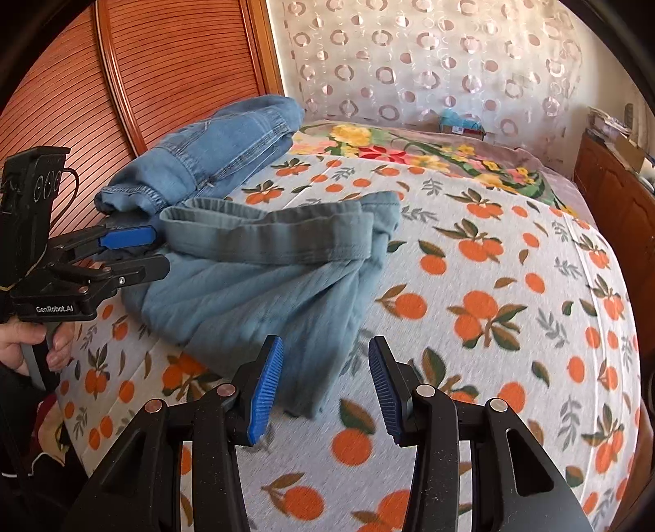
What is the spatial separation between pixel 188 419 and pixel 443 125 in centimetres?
188.9

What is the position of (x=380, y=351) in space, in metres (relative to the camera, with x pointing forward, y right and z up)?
(0.103, 0.024, -0.031)

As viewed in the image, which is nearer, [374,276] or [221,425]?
[221,425]

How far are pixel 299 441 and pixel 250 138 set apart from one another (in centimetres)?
30.4

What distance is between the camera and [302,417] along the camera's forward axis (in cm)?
12.4

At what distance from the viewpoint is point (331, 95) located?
1.61m

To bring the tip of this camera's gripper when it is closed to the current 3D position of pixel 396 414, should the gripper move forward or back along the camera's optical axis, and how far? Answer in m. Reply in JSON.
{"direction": "back", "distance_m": 0.058}

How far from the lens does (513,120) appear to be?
1131 millimetres

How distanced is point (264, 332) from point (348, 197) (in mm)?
169

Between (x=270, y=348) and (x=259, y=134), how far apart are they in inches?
10.66

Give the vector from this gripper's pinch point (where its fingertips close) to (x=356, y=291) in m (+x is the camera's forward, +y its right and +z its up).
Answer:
(0.028, 0.019, 0.029)

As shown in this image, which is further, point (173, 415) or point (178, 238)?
point (178, 238)

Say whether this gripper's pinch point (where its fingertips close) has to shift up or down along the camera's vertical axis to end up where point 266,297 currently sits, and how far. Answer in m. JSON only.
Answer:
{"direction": "up", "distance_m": 0.025}

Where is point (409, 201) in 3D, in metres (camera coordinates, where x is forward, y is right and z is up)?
(0.234, 0.084, 0.078)

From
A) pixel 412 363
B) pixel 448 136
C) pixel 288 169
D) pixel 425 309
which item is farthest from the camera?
pixel 448 136

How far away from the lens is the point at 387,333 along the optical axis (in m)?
0.15

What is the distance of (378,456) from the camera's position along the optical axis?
10.4cm

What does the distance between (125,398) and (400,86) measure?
6.689ft

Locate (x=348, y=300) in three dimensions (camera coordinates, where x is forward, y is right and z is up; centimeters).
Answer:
(14.9, 1.4, -1.3)

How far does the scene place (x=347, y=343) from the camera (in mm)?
139

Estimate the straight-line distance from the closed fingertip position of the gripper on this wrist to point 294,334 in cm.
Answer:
2.2

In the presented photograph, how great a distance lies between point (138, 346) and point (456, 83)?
2025mm

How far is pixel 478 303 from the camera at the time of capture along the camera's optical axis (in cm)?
15.1

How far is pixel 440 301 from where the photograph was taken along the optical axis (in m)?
0.16

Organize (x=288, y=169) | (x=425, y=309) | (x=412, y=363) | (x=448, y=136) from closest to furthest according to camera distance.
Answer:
1. (x=412, y=363)
2. (x=425, y=309)
3. (x=288, y=169)
4. (x=448, y=136)

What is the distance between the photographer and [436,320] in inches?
5.88

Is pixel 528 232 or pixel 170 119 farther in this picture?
pixel 170 119
